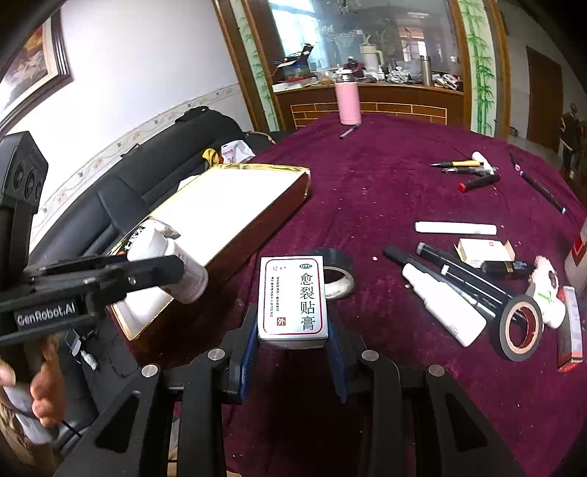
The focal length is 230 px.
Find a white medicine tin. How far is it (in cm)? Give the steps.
Position in the image: (292, 300)
Endpoints: (258, 304), (326, 301)
Apparent size = sqrt((326 - 258)^2 + (304 - 301)^2) = 68 px
Real size: about 3.3 cm
Distance = focal length * real size / apparent size = 230 * 3.3 / 68 = 11.2 cm
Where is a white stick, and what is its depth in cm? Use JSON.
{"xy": [455, 228], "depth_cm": 22.6}
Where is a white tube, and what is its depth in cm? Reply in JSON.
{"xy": [444, 306], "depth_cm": 15.4}
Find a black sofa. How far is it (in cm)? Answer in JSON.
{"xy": [146, 172], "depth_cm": 96.5}
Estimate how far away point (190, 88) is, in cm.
117.5
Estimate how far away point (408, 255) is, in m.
0.21
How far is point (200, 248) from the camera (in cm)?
30.5
